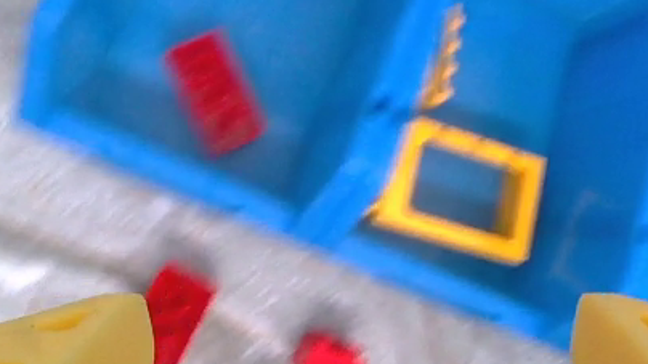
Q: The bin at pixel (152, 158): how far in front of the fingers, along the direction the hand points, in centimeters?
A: It's 19.3 centimeters.
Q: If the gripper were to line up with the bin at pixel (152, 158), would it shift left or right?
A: Left, judging by the image.
